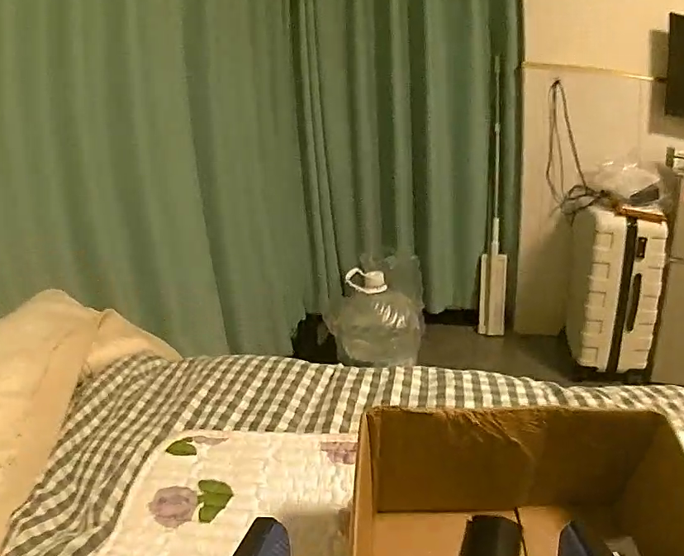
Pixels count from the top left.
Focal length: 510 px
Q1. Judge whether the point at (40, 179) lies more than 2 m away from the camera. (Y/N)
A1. N

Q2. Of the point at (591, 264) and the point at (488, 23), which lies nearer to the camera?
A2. the point at (591, 264)

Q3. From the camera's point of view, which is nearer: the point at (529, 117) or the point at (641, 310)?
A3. the point at (641, 310)

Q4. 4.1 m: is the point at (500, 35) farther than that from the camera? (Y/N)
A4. N

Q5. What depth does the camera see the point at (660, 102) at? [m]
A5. 1.64 m

